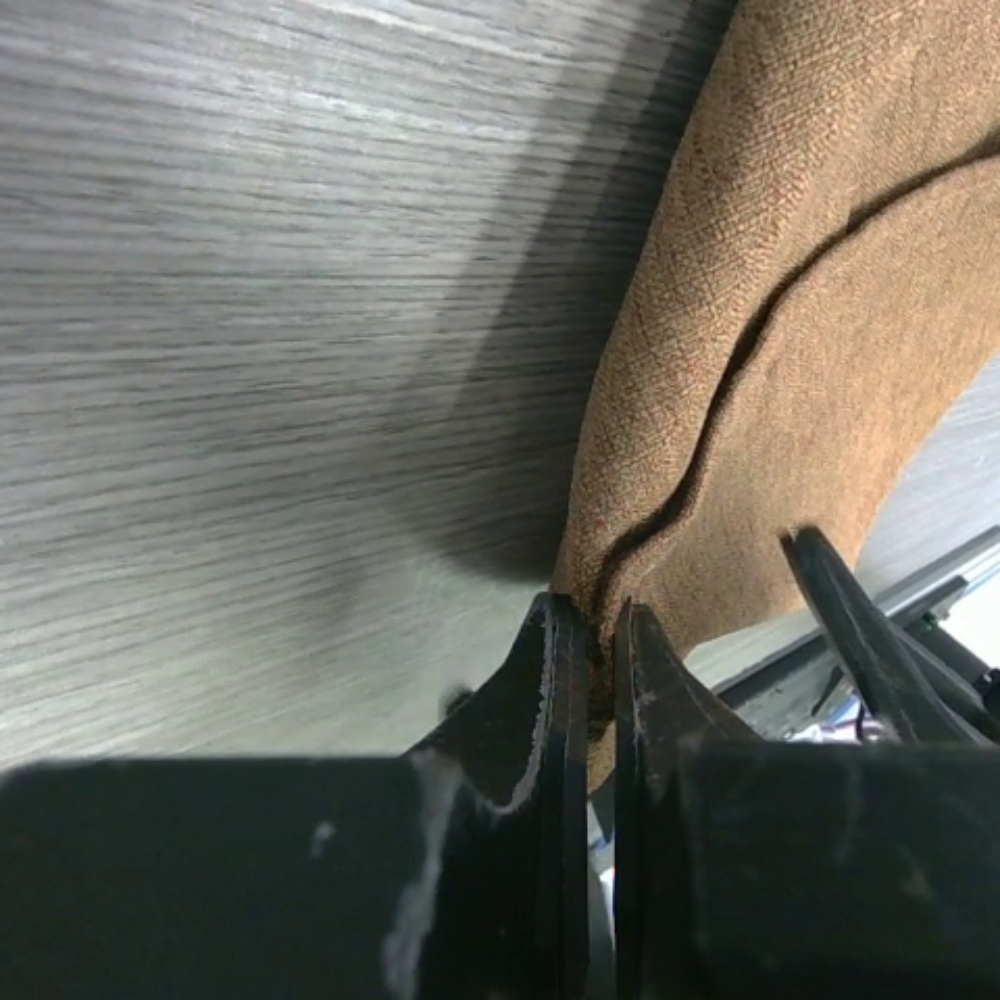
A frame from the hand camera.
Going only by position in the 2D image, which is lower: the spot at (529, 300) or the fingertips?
The fingertips
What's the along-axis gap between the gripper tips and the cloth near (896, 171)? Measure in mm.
Around 99 mm
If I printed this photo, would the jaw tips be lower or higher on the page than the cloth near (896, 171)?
Lower
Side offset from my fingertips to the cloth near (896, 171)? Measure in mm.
Right 70 mm
